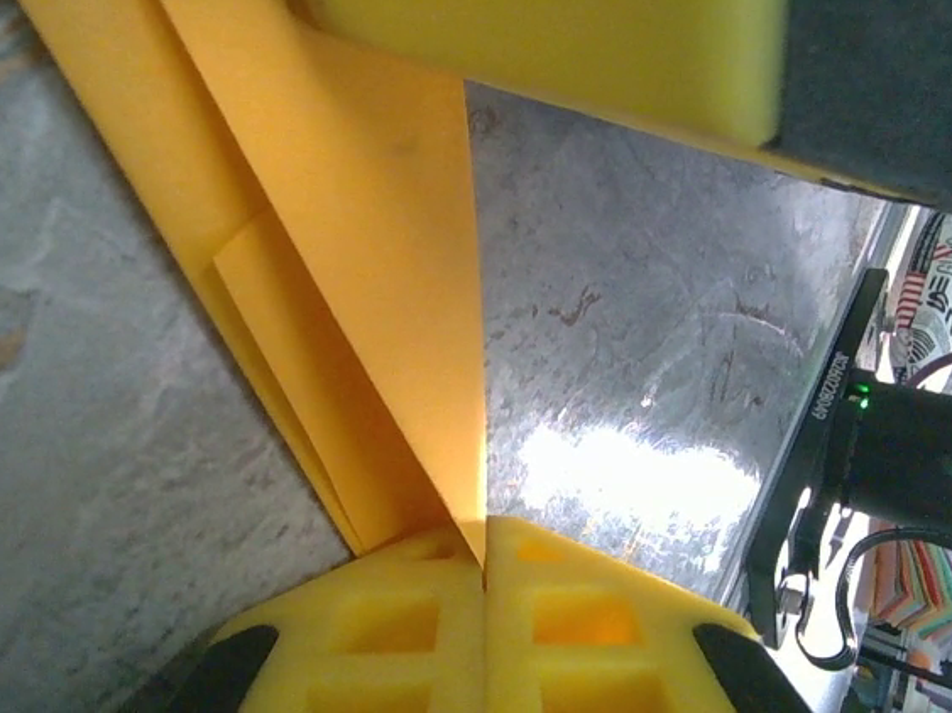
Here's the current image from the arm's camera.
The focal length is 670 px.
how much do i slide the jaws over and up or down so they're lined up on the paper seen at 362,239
1.3 centimetres to the left / 4.7 centimetres up
